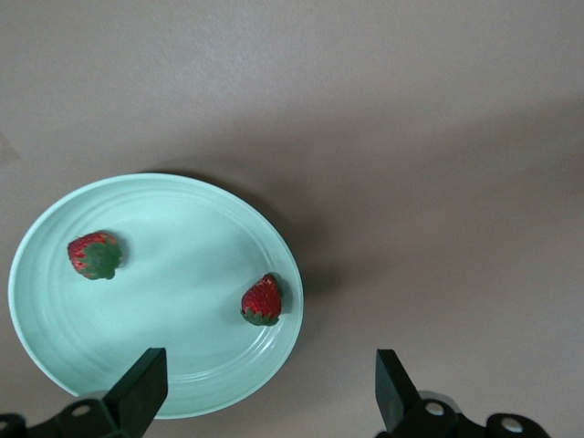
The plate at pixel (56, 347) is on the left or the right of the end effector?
My answer: left.

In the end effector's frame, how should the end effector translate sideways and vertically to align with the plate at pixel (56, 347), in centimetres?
It's 16.4 cm left and 3.6 cm down in the gripper's frame.

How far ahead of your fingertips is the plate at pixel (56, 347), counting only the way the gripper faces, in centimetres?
About 8.8 cm along the axis.

